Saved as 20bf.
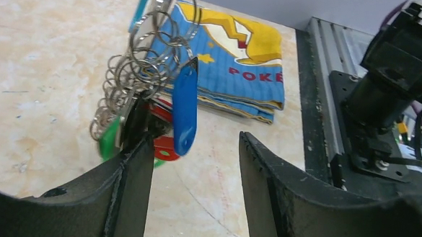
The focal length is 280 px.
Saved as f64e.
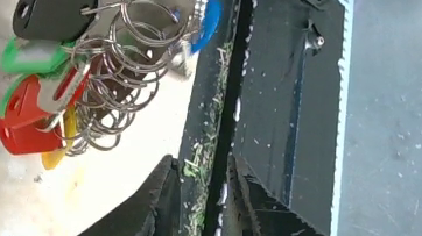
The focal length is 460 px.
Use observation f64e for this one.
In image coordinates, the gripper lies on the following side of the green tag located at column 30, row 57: right.
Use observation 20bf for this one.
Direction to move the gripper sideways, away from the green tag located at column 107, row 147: right.
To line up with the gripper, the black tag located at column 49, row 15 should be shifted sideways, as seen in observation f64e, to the right.
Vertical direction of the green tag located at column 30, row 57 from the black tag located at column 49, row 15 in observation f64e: down
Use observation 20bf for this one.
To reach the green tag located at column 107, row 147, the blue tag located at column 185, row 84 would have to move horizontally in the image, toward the left.
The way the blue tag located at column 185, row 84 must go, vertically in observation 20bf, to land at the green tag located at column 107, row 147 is down.
